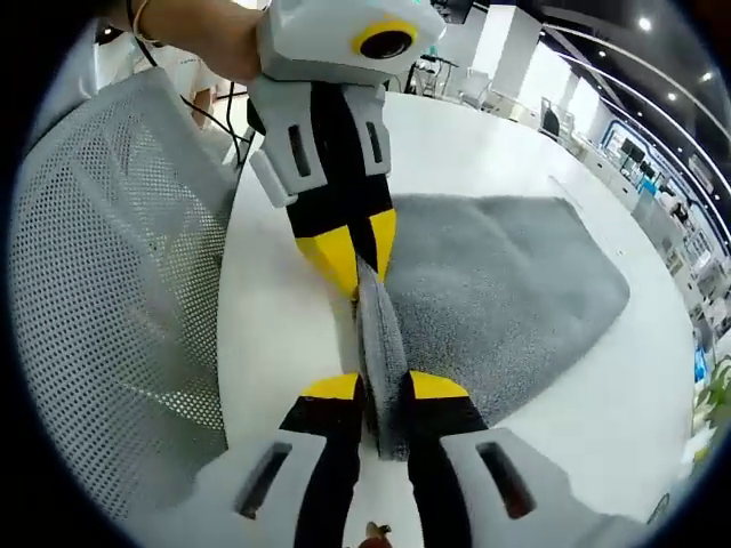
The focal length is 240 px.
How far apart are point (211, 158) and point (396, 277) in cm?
21.6

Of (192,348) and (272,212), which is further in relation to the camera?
(272,212)

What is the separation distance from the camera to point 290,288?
0.495 ft

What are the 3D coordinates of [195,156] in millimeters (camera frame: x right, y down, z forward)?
(-171, -105, 163)

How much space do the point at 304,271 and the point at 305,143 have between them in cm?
8.6

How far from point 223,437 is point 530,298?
8.92 inches

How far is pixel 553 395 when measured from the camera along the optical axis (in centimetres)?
12.3

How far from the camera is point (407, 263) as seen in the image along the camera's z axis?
16.7cm

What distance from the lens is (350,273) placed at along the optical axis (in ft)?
0.445

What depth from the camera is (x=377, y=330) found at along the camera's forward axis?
0.421ft

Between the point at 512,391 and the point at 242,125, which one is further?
the point at 242,125

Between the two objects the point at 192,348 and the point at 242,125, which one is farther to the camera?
the point at 242,125

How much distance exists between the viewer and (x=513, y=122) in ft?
2.416

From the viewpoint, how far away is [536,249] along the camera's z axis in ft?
0.645

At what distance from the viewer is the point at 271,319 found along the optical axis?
136mm

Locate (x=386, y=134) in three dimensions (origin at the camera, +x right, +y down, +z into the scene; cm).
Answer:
(0.6, -8.5, 13.8)

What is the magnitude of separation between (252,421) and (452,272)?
0.159 metres
